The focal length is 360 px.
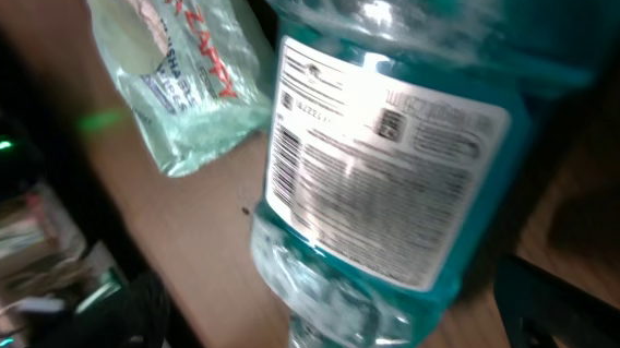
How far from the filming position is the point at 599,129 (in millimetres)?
83

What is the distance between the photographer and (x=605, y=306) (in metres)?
0.066

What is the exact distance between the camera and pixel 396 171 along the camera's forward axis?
0.082m

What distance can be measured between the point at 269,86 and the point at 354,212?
0.179 feet

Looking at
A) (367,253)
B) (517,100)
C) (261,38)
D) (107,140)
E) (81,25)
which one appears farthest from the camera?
(107,140)

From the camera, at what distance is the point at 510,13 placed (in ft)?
0.198

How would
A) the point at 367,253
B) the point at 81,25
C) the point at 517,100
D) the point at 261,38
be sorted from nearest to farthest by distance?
the point at 517,100, the point at 367,253, the point at 261,38, the point at 81,25

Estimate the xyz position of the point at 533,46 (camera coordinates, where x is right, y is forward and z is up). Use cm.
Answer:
(4.0, 6.2, 2.3)

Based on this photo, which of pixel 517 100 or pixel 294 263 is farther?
pixel 294 263

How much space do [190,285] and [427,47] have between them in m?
0.248

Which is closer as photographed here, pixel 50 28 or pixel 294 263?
pixel 294 263

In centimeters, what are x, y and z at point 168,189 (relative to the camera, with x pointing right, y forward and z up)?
(-8.9, 22.7, -1.0)

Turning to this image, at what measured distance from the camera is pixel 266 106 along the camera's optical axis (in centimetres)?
12.3

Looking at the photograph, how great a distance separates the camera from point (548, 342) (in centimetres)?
8.2

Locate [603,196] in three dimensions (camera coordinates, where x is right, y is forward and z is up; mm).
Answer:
(75, 88, -6)

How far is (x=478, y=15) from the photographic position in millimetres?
62

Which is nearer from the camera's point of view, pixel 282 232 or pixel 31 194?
pixel 282 232

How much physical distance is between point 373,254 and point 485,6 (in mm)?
64

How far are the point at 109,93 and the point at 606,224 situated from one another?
25.2 centimetres

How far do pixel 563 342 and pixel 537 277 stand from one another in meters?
0.013

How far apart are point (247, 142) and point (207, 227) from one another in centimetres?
7.7

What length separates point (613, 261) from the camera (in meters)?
0.092

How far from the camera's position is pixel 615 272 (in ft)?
0.306
